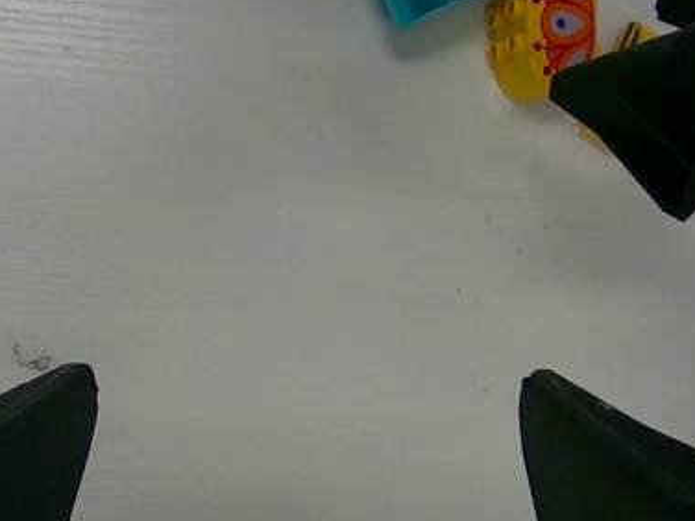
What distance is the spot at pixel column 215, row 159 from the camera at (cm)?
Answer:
31.6 centimetres
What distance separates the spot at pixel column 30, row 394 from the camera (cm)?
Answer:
12.1 centimetres
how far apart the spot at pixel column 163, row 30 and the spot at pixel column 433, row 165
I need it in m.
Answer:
0.137 metres
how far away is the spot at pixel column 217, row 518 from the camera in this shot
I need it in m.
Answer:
0.323 metres
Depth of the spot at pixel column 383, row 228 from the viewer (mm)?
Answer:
344 millimetres
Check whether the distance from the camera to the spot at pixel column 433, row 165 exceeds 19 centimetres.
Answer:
yes
